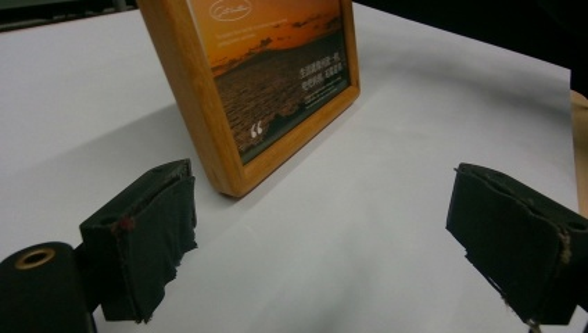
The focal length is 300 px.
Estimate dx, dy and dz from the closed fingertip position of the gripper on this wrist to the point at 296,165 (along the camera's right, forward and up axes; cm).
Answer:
(-0.8, 9.6, 0.8)

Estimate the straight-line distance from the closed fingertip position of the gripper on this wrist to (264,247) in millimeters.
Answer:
64

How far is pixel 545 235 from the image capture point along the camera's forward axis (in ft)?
0.201

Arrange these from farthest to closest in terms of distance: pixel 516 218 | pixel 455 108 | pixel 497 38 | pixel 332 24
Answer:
pixel 497 38, pixel 455 108, pixel 332 24, pixel 516 218

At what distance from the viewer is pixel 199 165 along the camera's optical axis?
0.197 m

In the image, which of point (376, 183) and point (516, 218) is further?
point (376, 183)

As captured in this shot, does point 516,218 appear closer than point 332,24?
Yes

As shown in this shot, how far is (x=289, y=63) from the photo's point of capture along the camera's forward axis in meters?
0.196

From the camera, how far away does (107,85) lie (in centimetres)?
25.2

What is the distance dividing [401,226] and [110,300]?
0.158 metres

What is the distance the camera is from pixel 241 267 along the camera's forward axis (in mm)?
150

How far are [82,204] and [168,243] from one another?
0.122 meters

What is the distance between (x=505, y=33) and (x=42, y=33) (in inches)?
25.09

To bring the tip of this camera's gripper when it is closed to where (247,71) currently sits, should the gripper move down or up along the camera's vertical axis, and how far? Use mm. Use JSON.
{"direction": "up", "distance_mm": 61}

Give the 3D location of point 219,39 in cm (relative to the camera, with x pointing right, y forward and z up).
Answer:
(-3.7, 15.0, 6.4)

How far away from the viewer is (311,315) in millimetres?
137

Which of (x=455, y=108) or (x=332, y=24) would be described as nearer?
(x=332, y=24)

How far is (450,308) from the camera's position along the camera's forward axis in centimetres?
14.8

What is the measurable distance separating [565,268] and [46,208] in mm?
211

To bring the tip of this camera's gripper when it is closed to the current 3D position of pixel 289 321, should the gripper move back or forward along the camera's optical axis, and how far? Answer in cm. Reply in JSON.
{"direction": "forward", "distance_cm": 2.1}

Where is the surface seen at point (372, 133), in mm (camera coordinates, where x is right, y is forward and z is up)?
(65, 252, 28)

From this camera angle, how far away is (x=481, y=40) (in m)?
0.514

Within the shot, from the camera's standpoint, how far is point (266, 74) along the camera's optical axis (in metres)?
0.181

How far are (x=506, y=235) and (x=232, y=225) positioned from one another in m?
0.130

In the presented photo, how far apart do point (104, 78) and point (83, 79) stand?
16 mm

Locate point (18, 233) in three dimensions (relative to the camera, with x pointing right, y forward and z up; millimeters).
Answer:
(-136, 147, -33)

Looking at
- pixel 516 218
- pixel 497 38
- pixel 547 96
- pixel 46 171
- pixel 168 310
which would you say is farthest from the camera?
pixel 497 38
